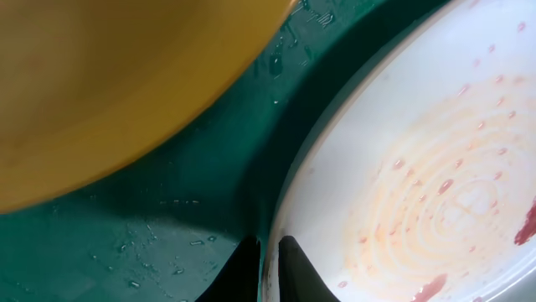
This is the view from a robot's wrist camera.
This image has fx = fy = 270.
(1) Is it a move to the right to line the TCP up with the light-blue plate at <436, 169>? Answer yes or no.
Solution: Yes
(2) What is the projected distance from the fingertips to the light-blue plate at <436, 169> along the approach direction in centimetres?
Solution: Roughly 2.0 cm
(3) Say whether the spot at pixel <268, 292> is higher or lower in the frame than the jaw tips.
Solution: Lower
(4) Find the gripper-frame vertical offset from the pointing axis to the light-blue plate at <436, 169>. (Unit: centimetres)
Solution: Up by 2.0 cm
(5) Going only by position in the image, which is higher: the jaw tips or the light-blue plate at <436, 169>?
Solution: The light-blue plate at <436, 169>
